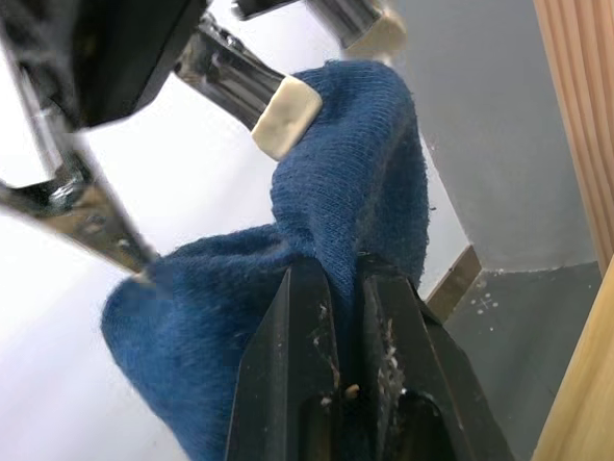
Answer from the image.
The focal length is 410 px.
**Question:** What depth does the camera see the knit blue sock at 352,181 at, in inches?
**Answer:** 3.5 in

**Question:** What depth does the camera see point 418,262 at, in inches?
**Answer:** 5.0 in

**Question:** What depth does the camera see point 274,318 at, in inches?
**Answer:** 3.0 in

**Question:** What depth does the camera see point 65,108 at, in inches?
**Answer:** 2.9 in

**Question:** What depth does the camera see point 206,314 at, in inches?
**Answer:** 3.3 in

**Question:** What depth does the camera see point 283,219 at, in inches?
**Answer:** 3.8 in

